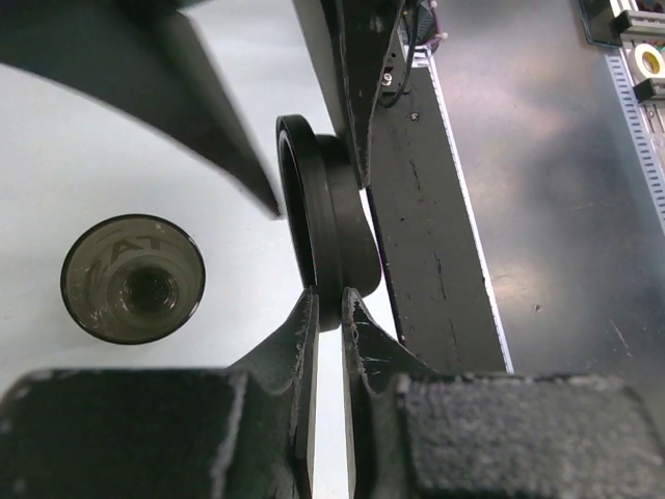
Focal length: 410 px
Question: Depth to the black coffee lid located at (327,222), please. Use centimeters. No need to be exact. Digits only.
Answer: 14

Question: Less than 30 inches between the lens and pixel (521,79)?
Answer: Yep

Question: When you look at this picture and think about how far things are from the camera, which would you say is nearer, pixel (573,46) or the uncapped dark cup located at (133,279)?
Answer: uncapped dark cup located at (133,279)

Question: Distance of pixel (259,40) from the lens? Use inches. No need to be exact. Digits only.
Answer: 18

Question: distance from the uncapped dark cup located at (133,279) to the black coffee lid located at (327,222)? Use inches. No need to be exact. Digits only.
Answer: 11

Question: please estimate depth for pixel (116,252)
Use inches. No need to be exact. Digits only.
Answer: 13

